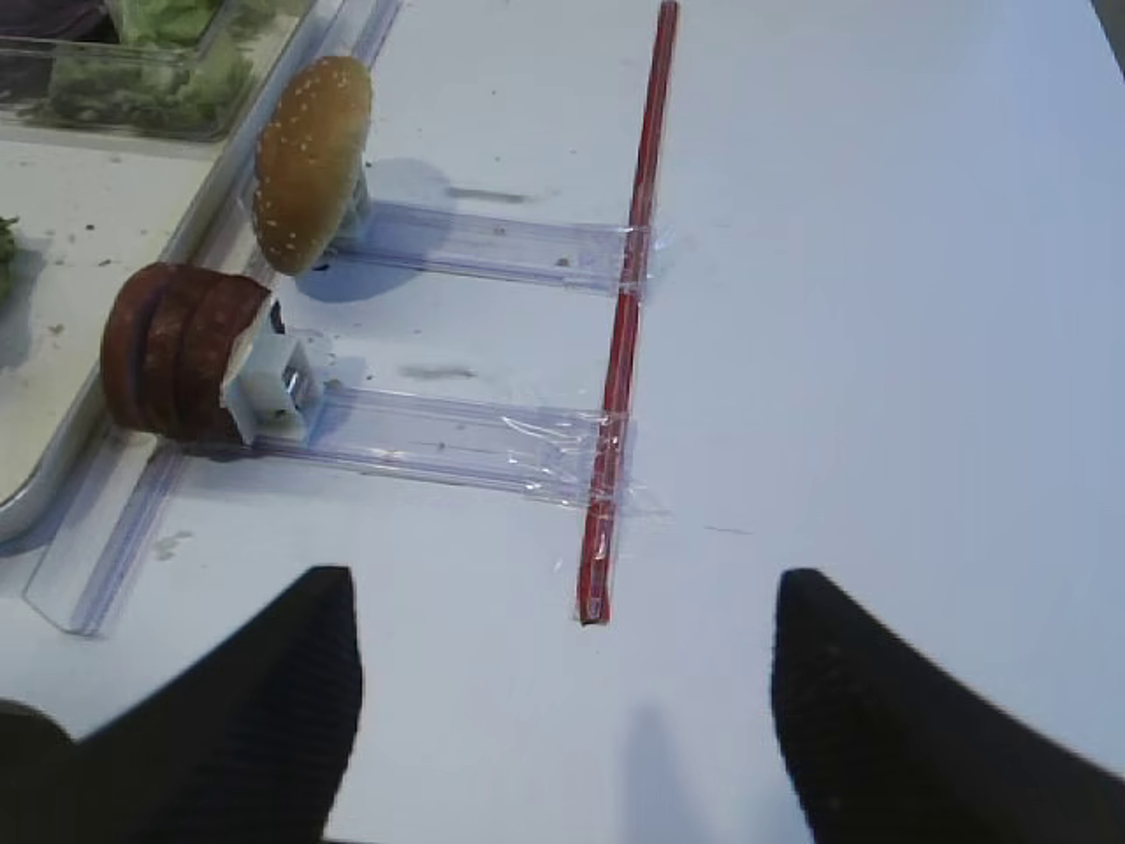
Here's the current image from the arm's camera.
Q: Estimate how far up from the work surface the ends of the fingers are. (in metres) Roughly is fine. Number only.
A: 0.17
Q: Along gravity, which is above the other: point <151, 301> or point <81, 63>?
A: point <151, 301>
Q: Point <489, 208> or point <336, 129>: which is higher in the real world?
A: point <336, 129>
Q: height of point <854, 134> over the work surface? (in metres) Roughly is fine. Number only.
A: 0.00
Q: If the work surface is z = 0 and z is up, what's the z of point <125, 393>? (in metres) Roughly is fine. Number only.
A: 0.05
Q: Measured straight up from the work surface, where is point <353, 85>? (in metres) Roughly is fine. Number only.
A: 0.08
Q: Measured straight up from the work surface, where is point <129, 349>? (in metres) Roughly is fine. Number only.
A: 0.06
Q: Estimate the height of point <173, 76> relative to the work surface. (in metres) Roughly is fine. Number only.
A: 0.04
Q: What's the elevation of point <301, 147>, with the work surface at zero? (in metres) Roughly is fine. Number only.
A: 0.07
